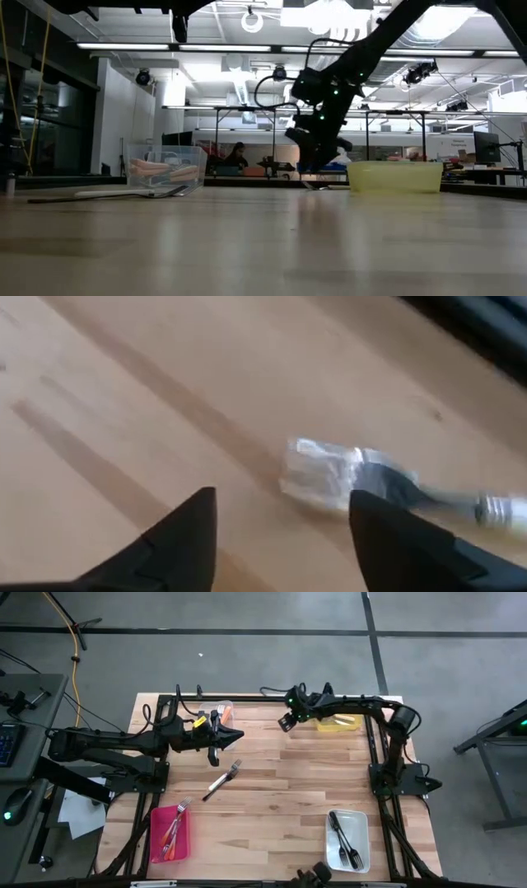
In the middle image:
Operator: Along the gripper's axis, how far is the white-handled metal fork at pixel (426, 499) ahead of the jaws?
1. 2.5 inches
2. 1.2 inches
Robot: 2.
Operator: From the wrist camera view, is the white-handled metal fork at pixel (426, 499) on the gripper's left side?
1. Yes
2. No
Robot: 2.
